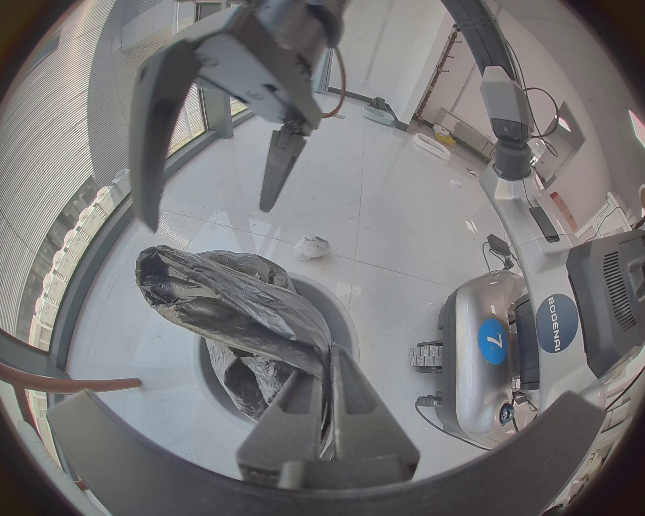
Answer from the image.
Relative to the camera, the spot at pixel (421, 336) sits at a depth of 50 centimetres.
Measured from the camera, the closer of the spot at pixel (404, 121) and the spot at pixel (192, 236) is the spot at pixel (192, 236).
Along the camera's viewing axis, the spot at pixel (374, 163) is 98 centimetres out.
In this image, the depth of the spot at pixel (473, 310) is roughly 32 centimetres.
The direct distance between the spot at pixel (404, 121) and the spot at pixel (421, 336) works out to 223 centimetres.
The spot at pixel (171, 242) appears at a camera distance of 48 centimetres.
